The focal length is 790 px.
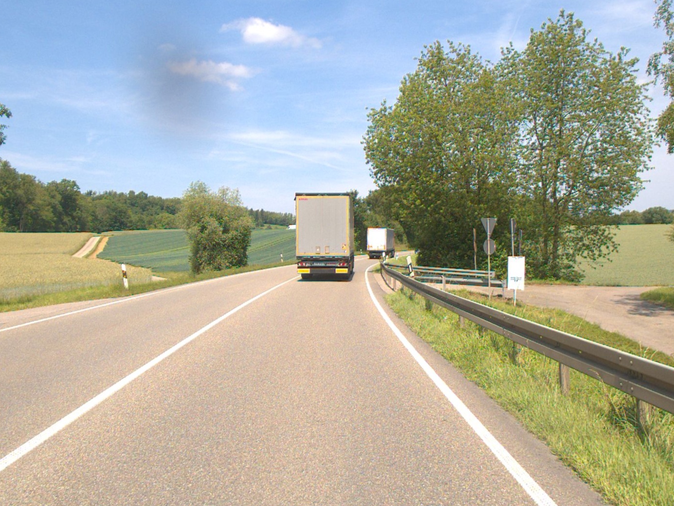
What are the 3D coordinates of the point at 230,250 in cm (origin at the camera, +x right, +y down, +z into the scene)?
(-1035, -25, 7599)

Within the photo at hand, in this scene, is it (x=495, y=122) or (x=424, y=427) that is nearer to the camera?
(x=424, y=427)

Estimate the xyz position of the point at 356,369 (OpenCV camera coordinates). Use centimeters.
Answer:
(26, 143, 1013)

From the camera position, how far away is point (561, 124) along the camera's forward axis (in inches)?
1820

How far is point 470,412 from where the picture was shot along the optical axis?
7.57m

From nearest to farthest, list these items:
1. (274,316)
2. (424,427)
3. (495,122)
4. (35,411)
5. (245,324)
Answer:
(424,427), (35,411), (245,324), (274,316), (495,122)

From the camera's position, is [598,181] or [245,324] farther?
[598,181]

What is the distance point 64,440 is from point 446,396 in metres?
3.91

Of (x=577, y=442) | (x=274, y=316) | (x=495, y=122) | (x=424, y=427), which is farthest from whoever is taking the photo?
(x=495, y=122)

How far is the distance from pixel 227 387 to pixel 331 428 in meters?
2.22

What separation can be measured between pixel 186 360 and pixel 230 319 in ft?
21.1

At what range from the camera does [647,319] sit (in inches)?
1116

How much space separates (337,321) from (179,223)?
6334cm

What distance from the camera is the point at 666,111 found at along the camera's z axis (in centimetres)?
2687

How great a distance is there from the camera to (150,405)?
7.76 metres

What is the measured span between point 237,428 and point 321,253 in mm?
29389

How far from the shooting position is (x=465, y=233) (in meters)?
48.2

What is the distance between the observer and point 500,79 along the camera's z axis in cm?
5321

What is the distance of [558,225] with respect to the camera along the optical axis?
4986 centimetres

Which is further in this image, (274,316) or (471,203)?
(471,203)

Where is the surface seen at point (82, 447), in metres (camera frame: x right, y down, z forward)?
(-1.97, 1.44, 6.08)

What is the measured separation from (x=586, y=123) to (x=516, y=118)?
426cm

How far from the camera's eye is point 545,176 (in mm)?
45333
